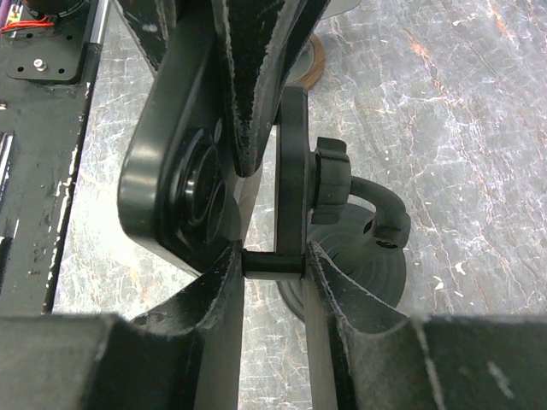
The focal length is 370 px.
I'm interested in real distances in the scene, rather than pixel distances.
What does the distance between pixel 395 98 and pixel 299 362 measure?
0.874 feet

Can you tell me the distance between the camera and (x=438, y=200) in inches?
13.40

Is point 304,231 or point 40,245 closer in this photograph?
point 304,231

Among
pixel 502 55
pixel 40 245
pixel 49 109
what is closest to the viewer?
pixel 40 245

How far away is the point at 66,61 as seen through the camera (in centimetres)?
36.8

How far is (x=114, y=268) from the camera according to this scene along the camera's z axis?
0.320 m

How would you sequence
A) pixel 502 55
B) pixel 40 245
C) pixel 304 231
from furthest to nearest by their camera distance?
pixel 502 55
pixel 40 245
pixel 304 231

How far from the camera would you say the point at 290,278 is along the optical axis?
134 mm

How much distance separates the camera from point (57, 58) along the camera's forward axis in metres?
0.369

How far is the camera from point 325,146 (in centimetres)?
14.6

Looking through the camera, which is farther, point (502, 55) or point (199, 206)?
point (502, 55)

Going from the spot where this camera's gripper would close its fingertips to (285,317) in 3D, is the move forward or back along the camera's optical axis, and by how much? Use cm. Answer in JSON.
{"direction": "forward", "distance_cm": 16.1}

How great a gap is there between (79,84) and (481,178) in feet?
1.324

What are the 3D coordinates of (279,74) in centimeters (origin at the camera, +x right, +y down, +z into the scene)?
(0.2, -3.5, 9.9)

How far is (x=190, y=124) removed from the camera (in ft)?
0.211

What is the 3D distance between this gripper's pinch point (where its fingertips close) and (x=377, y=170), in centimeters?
22.7

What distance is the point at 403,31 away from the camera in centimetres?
39.4

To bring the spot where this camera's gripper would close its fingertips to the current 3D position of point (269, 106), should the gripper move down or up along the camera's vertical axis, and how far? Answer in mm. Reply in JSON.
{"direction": "up", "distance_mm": 43}

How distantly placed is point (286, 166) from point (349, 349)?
0.091 metres

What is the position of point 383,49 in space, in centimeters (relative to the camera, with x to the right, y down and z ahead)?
(11.6, -16.5, 38.7)

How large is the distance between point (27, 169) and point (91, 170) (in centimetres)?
5.9

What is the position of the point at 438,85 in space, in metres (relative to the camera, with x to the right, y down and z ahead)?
(0.169, -0.122, 0.375)

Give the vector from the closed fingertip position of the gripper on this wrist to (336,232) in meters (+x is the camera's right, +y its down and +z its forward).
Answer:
(0.053, 0.006, 0.165)

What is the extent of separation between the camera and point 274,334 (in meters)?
0.306

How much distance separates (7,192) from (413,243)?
0.371 meters
